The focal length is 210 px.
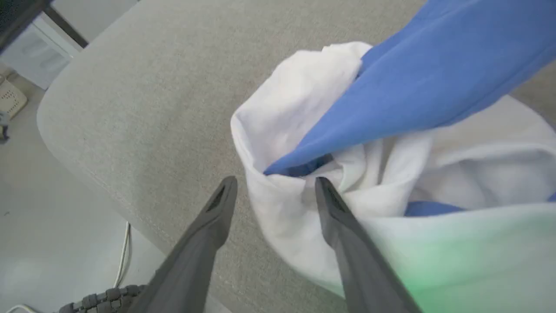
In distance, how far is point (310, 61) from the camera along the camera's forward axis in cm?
13.9

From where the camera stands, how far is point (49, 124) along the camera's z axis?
0.27 metres

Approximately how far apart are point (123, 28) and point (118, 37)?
2.1 centimetres

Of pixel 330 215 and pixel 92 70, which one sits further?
pixel 92 70

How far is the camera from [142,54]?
0.26 m

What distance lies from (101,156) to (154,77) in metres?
0.10

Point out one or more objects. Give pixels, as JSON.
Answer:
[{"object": "white cable", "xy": [122, 257]}, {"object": "garment", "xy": [390, 113]}]

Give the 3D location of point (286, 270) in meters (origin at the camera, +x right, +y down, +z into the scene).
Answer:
(0.007, 0.071, 0.132)

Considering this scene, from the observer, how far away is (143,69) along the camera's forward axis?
244 millimetres

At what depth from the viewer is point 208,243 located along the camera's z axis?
7.5 centimetres

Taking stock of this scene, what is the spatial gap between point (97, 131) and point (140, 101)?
6.3 centimetres

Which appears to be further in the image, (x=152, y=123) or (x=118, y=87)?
(x=118, y=87)

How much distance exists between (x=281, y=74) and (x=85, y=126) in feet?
0.81

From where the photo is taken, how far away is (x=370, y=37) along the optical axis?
17.8 centimetres

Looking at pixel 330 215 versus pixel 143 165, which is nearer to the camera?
pixel 330 215

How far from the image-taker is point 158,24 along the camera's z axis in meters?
0.28

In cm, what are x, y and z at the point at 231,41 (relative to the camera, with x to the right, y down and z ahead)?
(-4.7, -12.0, 22.0)

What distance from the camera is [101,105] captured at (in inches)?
9.66
